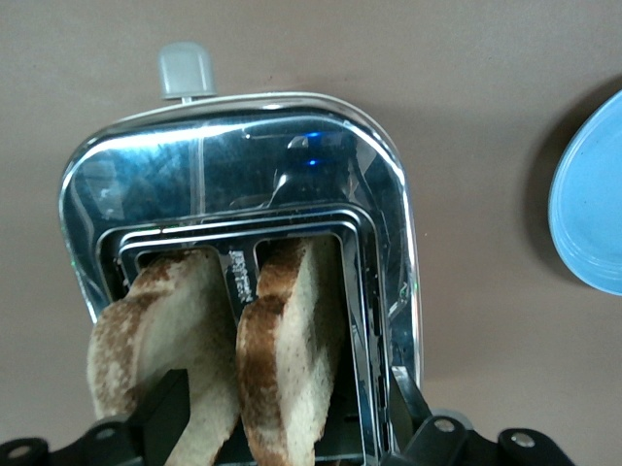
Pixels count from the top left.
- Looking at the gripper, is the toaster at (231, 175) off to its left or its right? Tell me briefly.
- My answer: left.
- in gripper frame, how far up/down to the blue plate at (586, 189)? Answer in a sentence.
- Move the gripper 8.9 cm up.
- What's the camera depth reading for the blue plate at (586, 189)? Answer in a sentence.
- The depth is 31.8 cm.
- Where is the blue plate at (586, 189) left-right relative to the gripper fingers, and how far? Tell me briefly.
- Just about 24.2 cm to the right.
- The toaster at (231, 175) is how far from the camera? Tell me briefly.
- Estimated at 14.5 cm.
